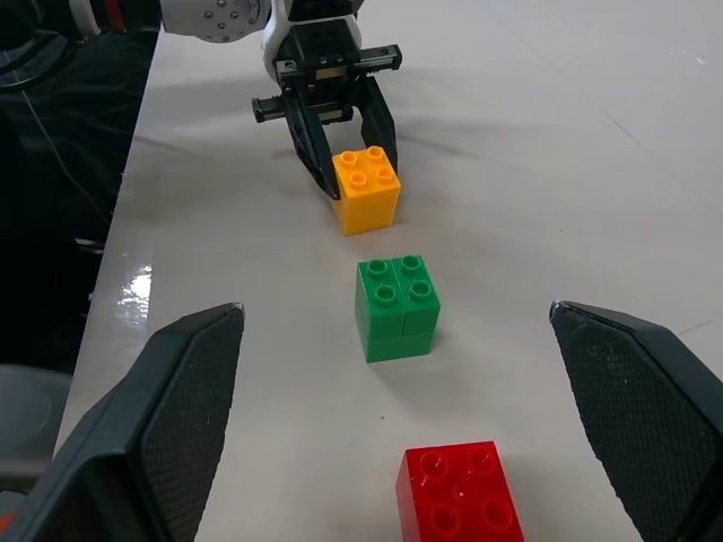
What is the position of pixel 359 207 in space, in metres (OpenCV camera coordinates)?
(0.003, -0.036, 0.251)

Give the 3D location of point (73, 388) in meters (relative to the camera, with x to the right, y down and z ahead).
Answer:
(-0.131, 0.056, 0.206)

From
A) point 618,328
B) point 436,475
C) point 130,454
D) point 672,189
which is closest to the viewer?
point 130,454

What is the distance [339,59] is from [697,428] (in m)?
0.26

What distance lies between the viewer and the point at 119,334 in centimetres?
22.0

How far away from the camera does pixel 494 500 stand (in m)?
0.13

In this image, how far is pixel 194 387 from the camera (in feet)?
0.24

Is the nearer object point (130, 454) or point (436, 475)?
point (130, 454)

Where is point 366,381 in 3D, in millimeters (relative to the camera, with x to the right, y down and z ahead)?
(6, 51, 206)

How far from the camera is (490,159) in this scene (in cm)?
32.0

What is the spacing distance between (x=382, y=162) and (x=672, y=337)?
202mm

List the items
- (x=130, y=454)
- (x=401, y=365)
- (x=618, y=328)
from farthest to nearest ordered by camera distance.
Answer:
1. (x=401, y=365)
2. (x=618, y=328)
3. (x=130, y=454)

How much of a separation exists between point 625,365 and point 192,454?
0.07 m

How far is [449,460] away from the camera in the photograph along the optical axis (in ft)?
0.47

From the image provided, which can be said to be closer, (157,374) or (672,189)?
(157,374)

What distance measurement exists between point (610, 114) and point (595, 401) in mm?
364

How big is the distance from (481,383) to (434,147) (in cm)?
18.7

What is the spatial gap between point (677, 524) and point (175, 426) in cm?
7.6

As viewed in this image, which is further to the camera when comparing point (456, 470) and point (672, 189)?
point (672, 189)

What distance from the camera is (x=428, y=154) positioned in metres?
0.32

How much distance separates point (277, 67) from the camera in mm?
266

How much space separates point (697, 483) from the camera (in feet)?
0.20

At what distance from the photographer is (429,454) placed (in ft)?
0.48
